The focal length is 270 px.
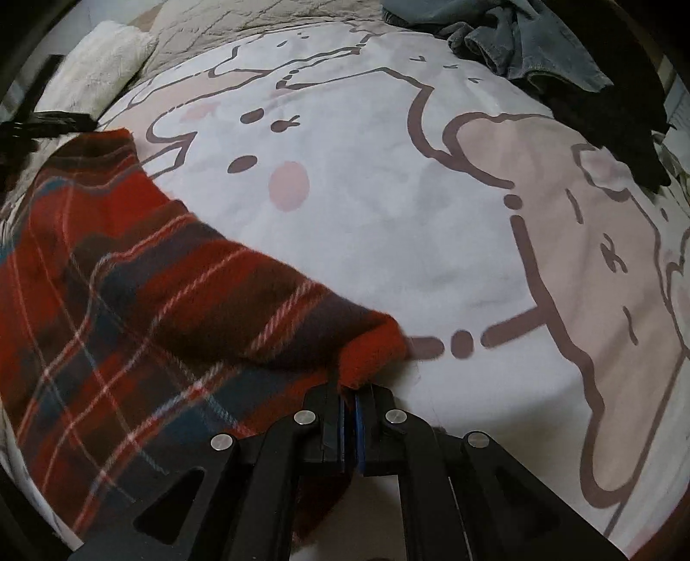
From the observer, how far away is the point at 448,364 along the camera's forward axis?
0.12 meters

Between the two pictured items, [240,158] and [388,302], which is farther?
[240,158]

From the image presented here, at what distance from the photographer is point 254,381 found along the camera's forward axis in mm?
115

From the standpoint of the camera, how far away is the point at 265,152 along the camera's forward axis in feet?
0.60

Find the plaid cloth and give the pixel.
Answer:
(142,276)

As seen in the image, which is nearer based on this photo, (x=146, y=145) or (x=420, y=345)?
(x=420, y=345)

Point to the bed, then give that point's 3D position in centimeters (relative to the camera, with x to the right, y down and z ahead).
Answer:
[388,225], at (2.5, -4.2, 15.0)

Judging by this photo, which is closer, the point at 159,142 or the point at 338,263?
the point at 338,263

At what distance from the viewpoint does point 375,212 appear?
0.15 m

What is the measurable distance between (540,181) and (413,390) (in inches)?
7.38

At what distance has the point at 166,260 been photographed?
0.12 m

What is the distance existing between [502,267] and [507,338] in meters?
0.04

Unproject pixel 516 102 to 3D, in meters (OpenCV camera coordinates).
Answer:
(0.195, -0.221, 0.194)

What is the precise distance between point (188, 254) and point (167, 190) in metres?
0.12

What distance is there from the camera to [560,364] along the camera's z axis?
0.11 m

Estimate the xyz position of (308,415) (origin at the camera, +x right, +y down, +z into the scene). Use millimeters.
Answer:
(-12, 37, 77)

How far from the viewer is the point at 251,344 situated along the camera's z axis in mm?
114

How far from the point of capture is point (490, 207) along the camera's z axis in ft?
0.49

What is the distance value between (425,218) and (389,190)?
30mm
